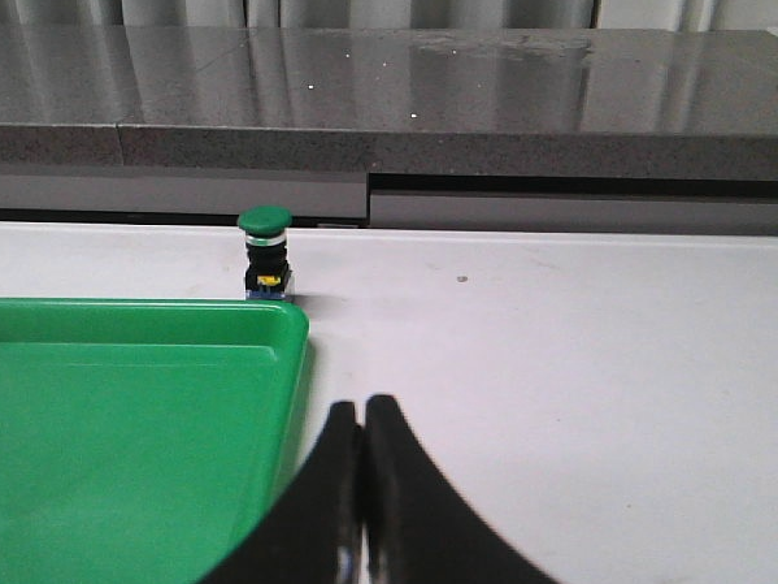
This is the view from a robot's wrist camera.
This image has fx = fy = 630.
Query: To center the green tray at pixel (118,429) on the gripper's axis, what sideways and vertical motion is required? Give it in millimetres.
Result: left by 141 millimetres / down by 144 millimetres
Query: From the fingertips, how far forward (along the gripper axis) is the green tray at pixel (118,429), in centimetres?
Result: about 21.9 centimetres
